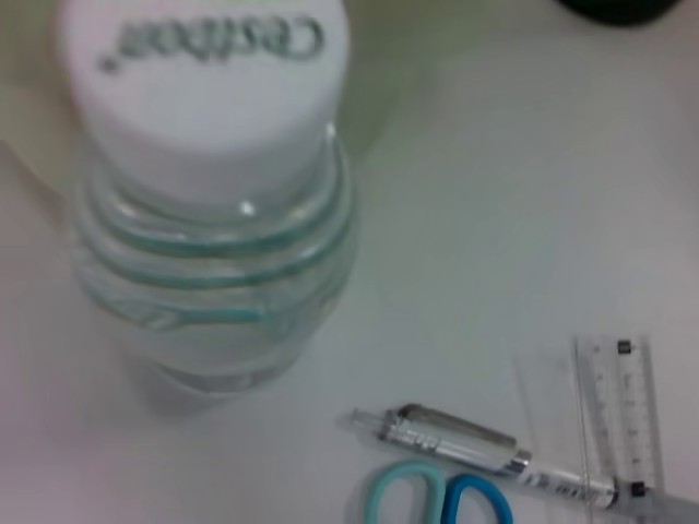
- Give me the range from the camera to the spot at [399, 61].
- About 28.4 cm
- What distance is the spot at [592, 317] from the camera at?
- About 26.3 cm
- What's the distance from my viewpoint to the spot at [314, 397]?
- About 23.8 cm
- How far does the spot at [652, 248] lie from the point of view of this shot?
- About 27.6 cm
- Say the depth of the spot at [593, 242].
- About 27.3 cm
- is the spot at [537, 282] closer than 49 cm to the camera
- Yep
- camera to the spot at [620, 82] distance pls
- About 29.8 cm
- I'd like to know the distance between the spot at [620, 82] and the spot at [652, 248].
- About 7.8 cm
